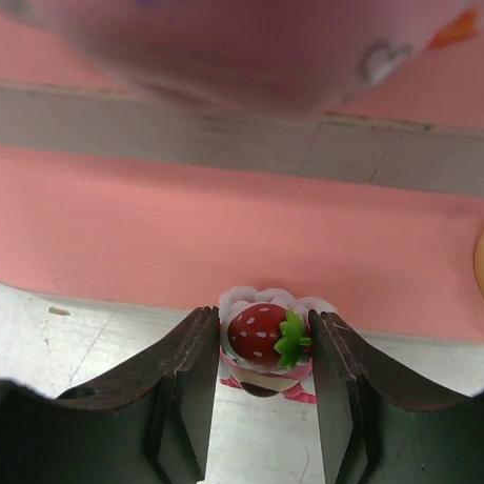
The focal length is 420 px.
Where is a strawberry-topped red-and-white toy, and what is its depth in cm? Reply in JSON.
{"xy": [264, 331], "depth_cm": 12.7}
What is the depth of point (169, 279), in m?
0.207
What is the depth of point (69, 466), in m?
0.047
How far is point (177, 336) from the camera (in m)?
0.113
